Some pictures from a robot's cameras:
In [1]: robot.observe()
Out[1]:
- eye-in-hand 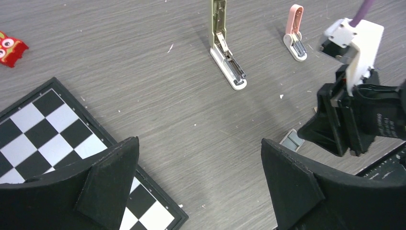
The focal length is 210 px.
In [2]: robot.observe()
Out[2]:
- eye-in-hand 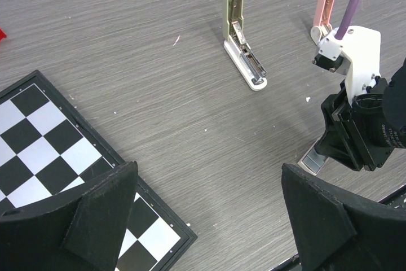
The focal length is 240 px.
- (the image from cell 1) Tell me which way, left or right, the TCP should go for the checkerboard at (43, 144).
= left
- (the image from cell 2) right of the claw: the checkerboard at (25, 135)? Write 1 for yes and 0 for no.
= 0
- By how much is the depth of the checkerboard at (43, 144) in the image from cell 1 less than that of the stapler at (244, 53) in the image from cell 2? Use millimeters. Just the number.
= 79
